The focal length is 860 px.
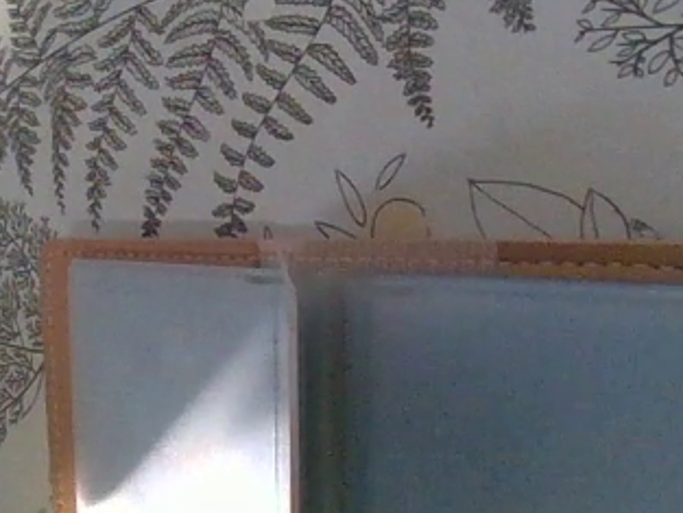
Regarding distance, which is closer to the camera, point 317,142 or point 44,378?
point 317,142

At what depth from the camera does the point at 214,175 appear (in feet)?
0.509

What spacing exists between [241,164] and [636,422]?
0.272 ft

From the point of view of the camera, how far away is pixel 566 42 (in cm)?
11.6

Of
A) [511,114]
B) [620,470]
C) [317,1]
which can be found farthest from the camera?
[317,1]

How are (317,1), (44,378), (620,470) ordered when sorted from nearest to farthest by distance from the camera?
1. (620,470)
2. (317,1)
3. (44,378)

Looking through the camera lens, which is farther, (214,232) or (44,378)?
(44,378)

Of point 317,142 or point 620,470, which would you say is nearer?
point 620,470

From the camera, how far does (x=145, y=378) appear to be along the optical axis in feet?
0.509

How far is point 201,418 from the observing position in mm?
145

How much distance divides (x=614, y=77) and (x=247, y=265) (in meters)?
0.068

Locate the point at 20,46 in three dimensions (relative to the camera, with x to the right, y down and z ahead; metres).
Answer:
(-0.074, -0.048, 0.192)

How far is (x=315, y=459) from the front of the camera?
0.408 feet

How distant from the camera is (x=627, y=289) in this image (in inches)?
3.81

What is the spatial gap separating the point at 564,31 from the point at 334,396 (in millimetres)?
59

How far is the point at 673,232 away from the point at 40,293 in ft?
0.449

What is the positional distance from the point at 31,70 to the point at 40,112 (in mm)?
10

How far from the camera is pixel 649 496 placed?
9.5 cm

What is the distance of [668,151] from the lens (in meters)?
0.108

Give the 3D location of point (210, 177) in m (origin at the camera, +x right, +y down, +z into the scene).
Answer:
(-0.024, -0.014, 0.156)

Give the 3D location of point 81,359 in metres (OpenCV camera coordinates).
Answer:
(-0.053, 0.021, 0.169)

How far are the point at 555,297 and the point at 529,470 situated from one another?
2.1 cm

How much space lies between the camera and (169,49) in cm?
16.2
